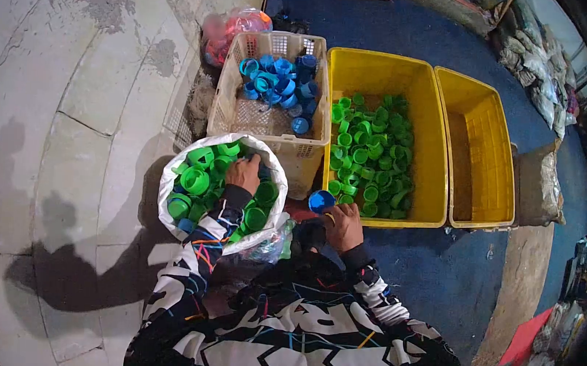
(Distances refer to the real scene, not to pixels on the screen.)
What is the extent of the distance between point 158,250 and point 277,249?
1.614 feet

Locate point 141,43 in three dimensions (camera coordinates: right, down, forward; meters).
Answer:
(-0.434, -0.408, 0.445)

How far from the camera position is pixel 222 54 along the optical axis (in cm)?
79.0

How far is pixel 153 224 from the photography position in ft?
2.181

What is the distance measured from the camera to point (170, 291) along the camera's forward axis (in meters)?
0.287

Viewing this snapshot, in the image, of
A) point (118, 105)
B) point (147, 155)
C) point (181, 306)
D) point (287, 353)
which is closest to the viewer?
point (287, 353)

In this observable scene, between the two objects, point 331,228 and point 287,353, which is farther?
point 331,228

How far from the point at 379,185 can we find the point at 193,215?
69.8 cm

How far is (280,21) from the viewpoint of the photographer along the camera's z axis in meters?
1.349

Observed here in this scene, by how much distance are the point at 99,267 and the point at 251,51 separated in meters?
0.940

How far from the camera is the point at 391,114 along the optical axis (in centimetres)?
88.8

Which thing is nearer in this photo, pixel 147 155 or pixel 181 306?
pixel 181 306

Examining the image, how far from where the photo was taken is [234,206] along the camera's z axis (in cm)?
46.4

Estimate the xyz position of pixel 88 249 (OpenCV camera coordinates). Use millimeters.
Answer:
(-511, 178, 367)

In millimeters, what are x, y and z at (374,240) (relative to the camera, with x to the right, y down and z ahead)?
(520, 366, 1337)

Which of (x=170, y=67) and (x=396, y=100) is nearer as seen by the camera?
(x=170, y=67)

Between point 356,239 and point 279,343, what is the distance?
0.905 ft

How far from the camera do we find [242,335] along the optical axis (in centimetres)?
22.5

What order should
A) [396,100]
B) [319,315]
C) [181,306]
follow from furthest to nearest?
[396,100]
[319,315]
[181,306]

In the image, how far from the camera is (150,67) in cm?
51.9

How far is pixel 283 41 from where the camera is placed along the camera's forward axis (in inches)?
30.01

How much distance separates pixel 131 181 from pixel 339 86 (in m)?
0.935

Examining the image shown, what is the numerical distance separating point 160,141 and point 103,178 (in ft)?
0.914
